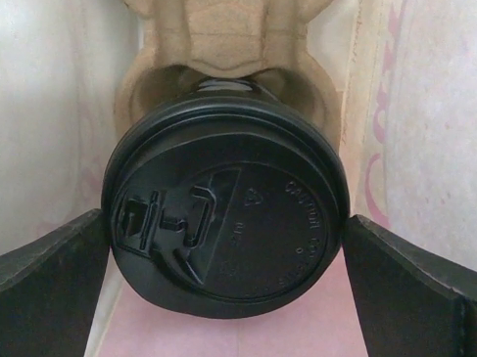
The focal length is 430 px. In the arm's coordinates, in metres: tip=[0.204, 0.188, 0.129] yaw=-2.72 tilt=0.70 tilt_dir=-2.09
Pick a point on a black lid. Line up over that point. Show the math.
Black lid: at (224, 190)
Going straight down, the gripper lands at: (224, 217)
Gap right in the picture ≈ -0.002 m
Gap up in the picture ≈ 0.014 m
Picture right, in the arm's axes = (cos(yaw), sin(yaw)) = (cos(-2.72), sin(-2.72)) = (-0.912, -0.409)
Picture up, in the arm's axes = (-sin(yaw), cos(yaw)) = (0.409, -0.912)
Move = gap right · picture right + gap up · picture up = -0.002 · (-0.912, -0.409) + 0.014 · (0.409, -0.912) = (0.008, -0.012) m
Target = tip + move = (0.204, 0.188) + (0.008, -0.012) = (0.212, 0.176) m
Length of the move = √(0.008² + (-0.012)²) = 0.014 m
Lined up to begin with (within 0.02 m)? 0.014 < 0.02, so yes
